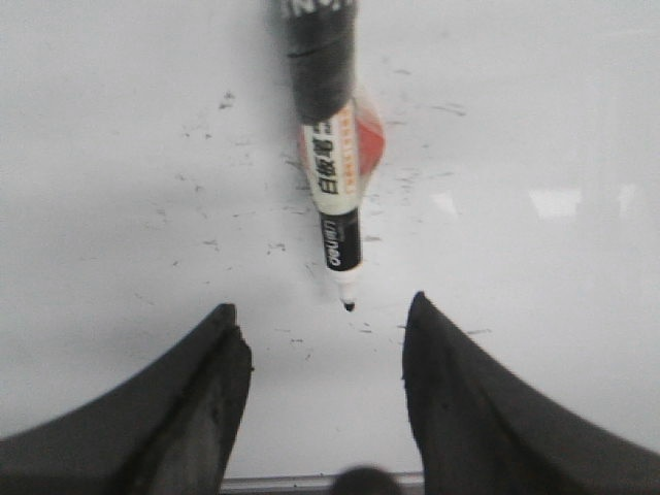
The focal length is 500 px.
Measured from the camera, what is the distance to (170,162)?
188 millimetres

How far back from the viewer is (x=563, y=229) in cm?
20.8

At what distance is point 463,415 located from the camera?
0.284ft

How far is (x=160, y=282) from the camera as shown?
9.07 inches

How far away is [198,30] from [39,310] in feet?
0.55

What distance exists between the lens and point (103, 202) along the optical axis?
200 mm

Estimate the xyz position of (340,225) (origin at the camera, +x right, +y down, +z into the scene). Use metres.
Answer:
(0.003, 0.000, 0.173)

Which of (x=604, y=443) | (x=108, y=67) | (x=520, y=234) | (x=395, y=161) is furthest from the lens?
(x=520, y=234)

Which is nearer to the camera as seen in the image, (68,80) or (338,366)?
(68,80)

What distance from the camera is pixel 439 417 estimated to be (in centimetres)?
9.8

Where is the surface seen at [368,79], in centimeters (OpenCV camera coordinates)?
(1.2, -4.7, 16.6)

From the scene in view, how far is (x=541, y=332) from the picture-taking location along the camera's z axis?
0.826ft

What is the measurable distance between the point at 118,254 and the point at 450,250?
14.3 cm

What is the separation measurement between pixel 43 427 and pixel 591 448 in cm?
7.3

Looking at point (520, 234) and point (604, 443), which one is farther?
point (520, 234)

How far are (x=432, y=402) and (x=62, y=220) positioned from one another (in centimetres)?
17.0

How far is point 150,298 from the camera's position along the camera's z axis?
0.24 meters

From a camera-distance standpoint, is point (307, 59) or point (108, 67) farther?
point (108, 67)

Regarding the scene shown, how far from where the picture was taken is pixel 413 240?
212mm

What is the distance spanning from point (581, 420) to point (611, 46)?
5.03 inches

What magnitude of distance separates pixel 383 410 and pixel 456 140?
0.19m

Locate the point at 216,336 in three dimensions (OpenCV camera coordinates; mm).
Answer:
(-23, 23, 103)

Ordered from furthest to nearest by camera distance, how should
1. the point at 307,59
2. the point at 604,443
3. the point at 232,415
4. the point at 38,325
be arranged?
the point at 38,325 → the point at 307,59 → the point at 232,415 → the point at 604,443
